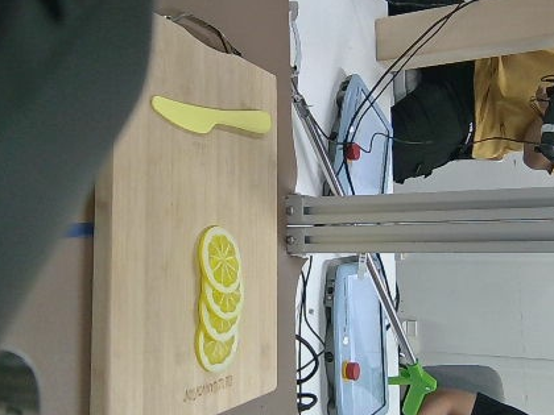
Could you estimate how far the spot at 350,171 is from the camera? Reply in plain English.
In camera coordinates, the spot at 350,171 has a depth of 41.5 in.
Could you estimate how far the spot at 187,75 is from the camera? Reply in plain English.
In camera coordinates, the spot at 187,75 has a depth of 20.3 in.
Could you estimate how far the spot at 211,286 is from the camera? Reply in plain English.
In camera coordinates, the spot at 211,286 has a depth of 20.4 in.
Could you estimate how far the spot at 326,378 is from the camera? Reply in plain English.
In camera coordinates, the spot at 326,378 has a depth of 39.6 in.
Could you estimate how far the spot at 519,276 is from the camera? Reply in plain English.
In camera coordinates, the spot at 519,276 has a depth of 93.7 in.
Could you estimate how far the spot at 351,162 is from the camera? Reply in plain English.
In camera coordinates, the spot at 351,162 has a depth of 41.9 in.
